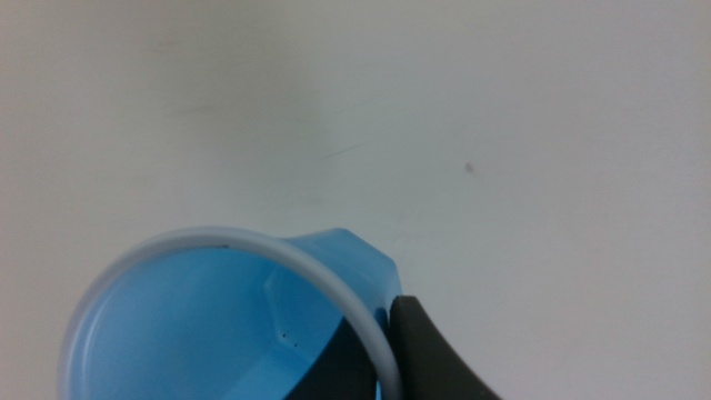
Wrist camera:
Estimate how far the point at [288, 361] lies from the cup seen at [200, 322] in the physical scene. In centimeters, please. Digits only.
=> 4
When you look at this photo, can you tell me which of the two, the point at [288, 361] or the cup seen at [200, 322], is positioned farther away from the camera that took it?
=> point at [288, 361]
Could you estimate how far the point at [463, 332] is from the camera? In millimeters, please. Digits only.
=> 237
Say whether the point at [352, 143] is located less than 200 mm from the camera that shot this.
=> no
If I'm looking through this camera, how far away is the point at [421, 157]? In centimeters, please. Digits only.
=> 24
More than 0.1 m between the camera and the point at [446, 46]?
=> yes
